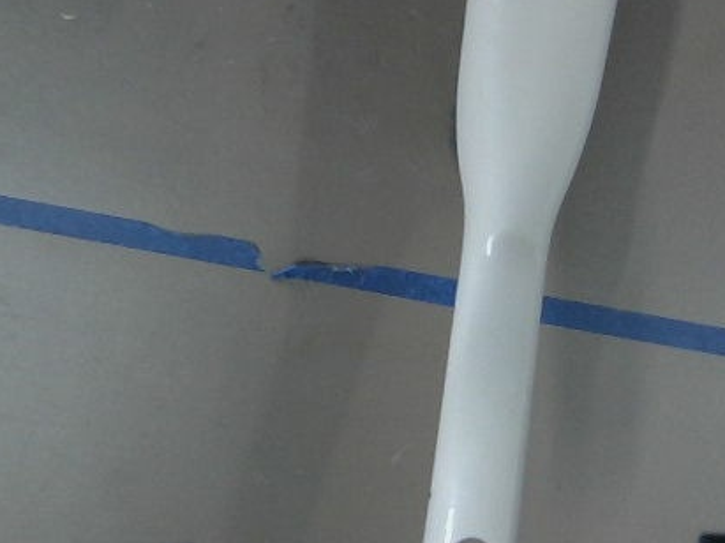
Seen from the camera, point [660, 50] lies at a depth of 25.9 cm.
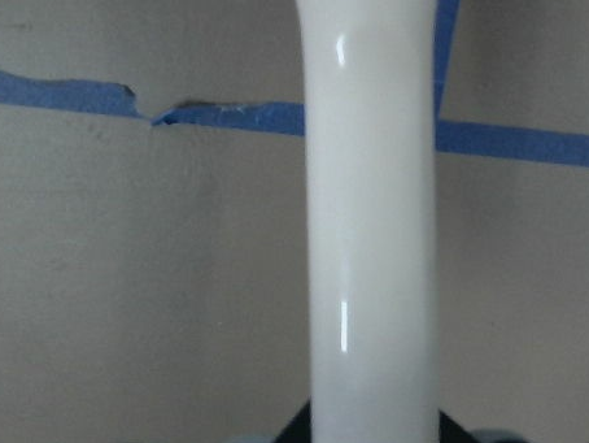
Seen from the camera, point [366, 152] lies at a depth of 11.0 cm.
